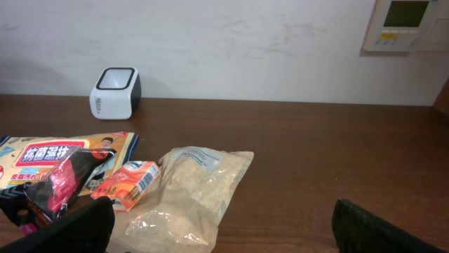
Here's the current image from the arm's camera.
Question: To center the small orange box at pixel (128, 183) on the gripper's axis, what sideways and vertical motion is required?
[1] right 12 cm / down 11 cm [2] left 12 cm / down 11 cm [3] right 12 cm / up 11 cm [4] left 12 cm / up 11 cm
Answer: 2

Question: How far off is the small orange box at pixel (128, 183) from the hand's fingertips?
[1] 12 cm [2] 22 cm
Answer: 2

